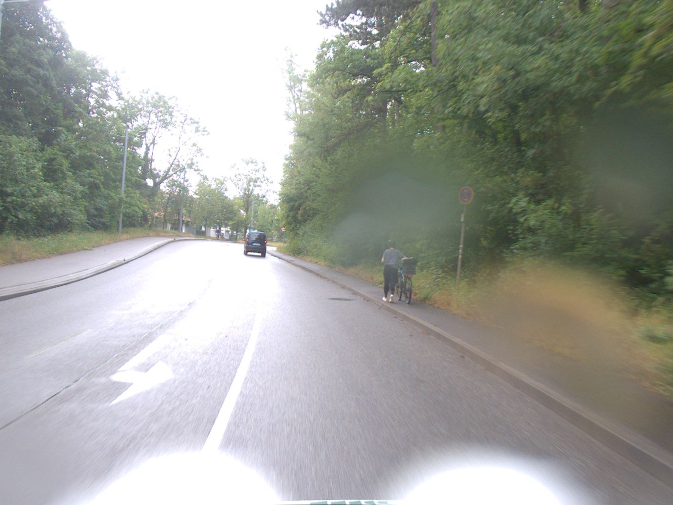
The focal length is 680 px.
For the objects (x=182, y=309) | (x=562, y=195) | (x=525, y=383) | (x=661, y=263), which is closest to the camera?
(x=525, y=383)

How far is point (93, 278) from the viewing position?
23135mm

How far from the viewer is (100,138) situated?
2147 inches

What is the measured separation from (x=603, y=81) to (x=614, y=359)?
558 centimetres

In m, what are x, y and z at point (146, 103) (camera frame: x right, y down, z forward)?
(-21.94, -16.44, 78.11)

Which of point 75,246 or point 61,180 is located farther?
point 61,180

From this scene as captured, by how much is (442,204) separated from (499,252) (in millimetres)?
2403

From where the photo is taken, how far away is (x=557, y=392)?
270 inches

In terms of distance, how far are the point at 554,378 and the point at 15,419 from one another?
18.1 feet

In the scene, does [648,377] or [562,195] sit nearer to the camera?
[648,377]

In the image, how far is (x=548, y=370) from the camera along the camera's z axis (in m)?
8.16

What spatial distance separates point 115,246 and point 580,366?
37.3 m

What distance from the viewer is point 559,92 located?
13871 mm

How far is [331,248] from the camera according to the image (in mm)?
42247

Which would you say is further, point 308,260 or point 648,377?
point 308,260

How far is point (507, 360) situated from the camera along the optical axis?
29.1 feet

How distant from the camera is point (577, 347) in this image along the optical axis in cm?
957

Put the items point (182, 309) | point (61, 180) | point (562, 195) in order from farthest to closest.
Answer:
point (61, 180) > point (182, 309) > point (562, 195)

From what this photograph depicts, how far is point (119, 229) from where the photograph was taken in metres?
56.7

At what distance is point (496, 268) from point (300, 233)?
40285 mm

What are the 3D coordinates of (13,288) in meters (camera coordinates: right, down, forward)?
(-8.23, 0.86, 17.22)

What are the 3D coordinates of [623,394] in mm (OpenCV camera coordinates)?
(2869, 1358, 6836)

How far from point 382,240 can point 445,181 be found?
8082 millimetres
